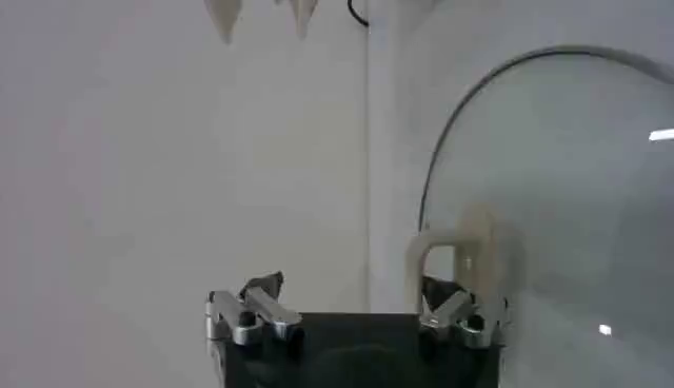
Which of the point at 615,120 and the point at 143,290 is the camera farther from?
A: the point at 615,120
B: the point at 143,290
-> B
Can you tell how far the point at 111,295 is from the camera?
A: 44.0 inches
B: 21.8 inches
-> B
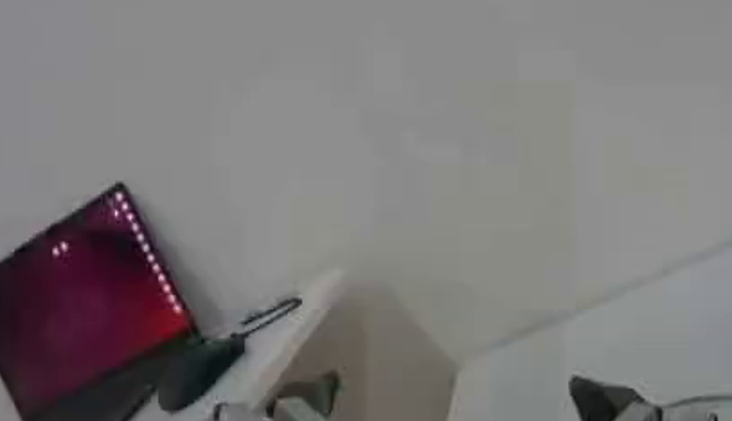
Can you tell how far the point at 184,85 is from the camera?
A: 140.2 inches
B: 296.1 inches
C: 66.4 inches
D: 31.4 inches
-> D
